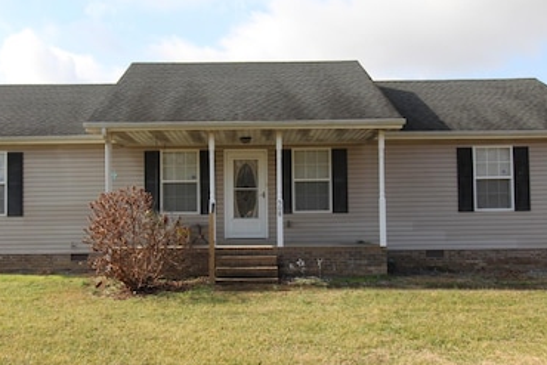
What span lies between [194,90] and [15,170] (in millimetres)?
4245

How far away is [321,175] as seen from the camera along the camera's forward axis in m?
12.5

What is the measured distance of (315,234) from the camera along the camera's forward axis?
1234 cm

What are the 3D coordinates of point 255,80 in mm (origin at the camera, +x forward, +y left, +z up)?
(13045, 432, 2326)

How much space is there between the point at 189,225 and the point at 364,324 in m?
6.13

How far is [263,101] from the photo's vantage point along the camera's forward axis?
11.7m

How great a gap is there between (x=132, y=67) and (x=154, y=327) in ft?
28.5

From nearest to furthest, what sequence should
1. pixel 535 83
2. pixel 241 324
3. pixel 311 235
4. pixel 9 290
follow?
pixel 241 324 < pixel 9 290 < pixel 311 235 < pixel 535 83

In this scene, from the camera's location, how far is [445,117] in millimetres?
12706

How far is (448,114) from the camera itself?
12.8 meters

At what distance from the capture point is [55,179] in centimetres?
1218

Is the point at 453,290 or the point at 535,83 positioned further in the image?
the point at 535,83

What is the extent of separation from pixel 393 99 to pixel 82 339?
9.75 m

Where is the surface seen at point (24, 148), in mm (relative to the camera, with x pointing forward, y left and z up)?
(12137, 5412, 739)

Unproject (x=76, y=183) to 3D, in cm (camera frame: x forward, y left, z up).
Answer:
(1217, 429, -3)

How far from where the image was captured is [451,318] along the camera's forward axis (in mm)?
7232

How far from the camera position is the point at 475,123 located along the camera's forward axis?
12.5m

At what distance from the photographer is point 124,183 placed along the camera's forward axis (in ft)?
40.5

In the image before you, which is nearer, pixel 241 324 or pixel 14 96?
pixel 241 324

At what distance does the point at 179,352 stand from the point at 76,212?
7.51 meters

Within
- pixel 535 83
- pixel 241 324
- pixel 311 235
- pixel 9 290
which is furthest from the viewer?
pixel 535 83

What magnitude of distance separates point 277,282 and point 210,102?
3.97 m
